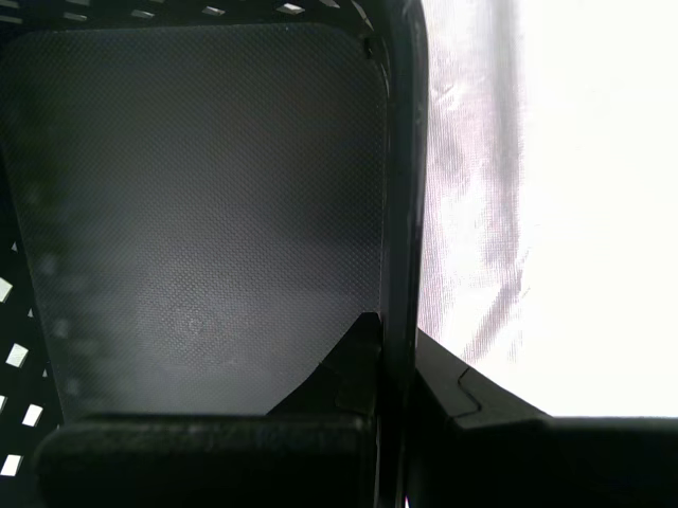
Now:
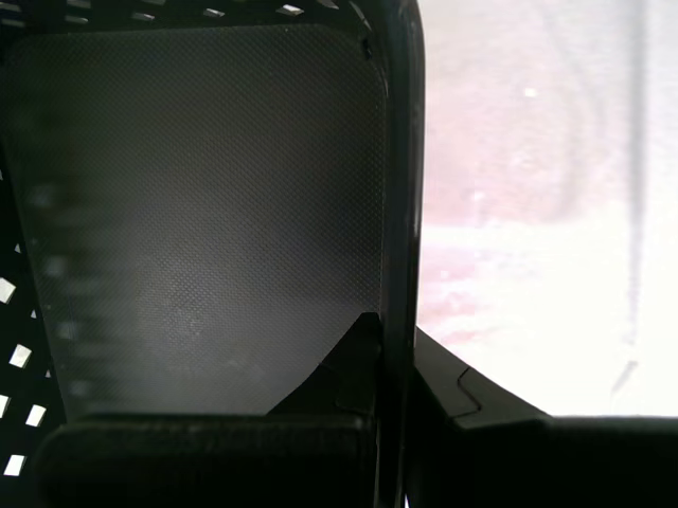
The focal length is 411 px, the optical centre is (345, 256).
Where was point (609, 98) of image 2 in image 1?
out of view
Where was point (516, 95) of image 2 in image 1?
out of view
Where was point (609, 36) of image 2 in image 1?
out of view
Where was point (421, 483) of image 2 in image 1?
on the gripper
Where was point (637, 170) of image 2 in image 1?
out of view
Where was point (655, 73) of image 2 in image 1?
out of view
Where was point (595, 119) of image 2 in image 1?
out of view
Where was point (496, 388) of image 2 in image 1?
on the gripper
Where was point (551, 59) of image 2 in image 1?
out of view
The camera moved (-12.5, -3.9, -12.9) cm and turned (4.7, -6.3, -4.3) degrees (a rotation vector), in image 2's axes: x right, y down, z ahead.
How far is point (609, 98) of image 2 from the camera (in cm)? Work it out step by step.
Same point in image 1: out of view, so can't triangulate
Depth ~ 28.3 cm
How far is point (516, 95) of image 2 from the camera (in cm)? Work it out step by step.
Same point in image 1: out of view, so can't triangulate
Depth ~ 29.4 cm
